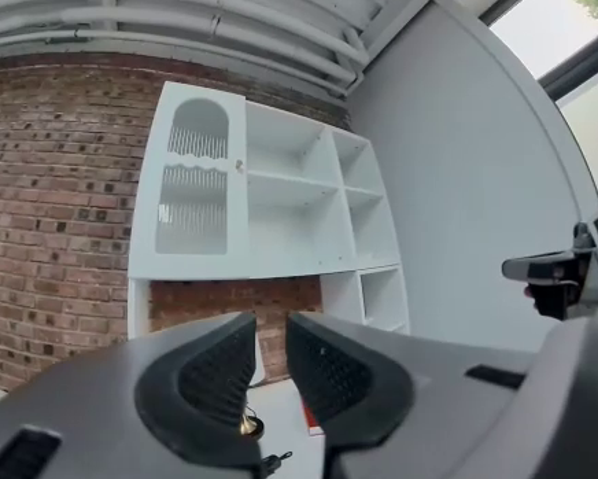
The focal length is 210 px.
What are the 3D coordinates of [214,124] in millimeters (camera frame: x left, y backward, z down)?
(270, -572, -374)

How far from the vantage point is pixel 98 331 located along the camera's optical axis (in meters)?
0.529

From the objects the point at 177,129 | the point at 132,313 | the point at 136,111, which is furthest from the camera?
the point at 136,111

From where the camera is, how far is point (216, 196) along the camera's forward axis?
53.5 centimetres

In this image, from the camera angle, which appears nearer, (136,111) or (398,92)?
(136,111)

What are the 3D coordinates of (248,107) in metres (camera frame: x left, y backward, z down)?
(0.190, -0.701, -0.521)

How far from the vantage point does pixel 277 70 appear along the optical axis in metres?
1.139

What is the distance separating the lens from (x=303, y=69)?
1161mm

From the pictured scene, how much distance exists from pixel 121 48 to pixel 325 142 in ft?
4.653

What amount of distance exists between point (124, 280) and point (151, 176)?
0.450 m

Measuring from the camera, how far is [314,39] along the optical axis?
2.939ft

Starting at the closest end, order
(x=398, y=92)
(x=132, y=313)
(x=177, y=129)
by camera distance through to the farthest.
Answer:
1. (x=132, y=313)
2. (x=177, y=129)
3. (x=398, y=92)

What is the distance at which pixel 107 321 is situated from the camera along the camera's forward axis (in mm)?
555

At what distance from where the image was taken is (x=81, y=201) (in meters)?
0.554

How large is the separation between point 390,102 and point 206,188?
4.766 feet

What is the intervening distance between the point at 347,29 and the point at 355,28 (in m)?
0.074

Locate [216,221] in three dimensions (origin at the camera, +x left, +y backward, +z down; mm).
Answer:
(221, -522, -45)

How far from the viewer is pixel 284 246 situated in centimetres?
91.1

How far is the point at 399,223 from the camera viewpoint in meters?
1.288

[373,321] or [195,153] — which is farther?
[373,321]

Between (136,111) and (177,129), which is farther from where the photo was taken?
(136,111)

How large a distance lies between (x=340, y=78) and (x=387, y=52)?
0.500m

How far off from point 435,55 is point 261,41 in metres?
1.118
